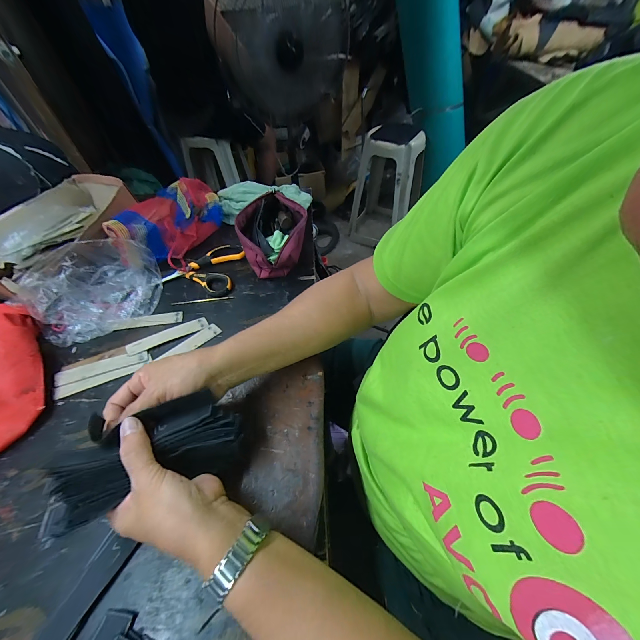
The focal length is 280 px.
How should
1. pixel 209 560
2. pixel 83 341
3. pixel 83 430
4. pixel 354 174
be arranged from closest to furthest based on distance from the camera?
1. pixel 209 560
2. pixel 83 430
3. pixel 83 341
4. pixel 354 174

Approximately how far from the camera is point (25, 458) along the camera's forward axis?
1.103ft

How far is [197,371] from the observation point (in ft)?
0.893

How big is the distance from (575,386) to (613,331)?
3.6cm

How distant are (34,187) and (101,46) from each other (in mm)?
2024

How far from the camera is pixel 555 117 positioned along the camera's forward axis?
0.530 feet

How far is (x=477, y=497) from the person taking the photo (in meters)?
0.179

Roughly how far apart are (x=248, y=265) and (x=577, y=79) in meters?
0.468

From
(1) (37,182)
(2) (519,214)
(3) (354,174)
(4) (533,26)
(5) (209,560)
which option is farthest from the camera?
(3) (354,174)

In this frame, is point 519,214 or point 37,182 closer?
point 519,214

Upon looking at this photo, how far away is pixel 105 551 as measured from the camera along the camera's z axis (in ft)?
0.905

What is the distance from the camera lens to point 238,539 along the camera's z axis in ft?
0.705

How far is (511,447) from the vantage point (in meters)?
0.182

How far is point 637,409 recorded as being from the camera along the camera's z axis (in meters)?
0.130

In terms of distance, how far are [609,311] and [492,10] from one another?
180.2 centimetres

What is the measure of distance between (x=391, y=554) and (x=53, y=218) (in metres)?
0.819

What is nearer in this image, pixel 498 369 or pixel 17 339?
pixel 498 369

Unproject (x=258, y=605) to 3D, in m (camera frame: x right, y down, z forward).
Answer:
(-0.043, 0.197, 0.192)

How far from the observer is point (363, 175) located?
1.339 metres

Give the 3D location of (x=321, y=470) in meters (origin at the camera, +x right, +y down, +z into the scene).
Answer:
(0.002, 0.162, 0.299)

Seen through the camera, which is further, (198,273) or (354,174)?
(354,174)

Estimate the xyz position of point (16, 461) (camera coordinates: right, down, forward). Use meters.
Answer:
(-0.366, 0.170, 0.335)

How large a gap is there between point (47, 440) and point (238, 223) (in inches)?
16.32
